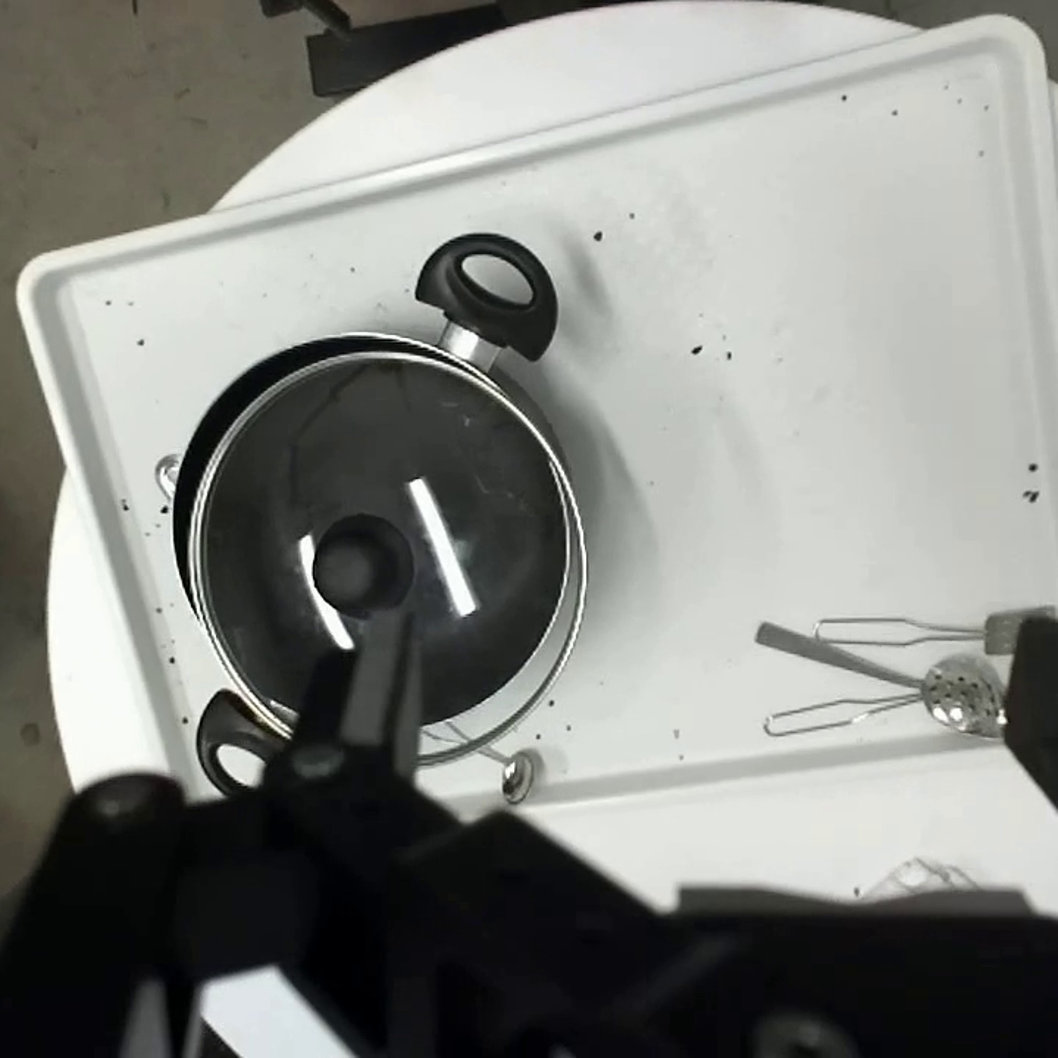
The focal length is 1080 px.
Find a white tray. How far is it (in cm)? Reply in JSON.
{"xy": [789, 222], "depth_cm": 66.1}
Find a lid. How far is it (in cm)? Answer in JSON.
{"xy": [359, 531], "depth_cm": 58.4}
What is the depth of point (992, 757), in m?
0.708
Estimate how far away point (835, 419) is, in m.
0.684
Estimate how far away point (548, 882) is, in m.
0.091
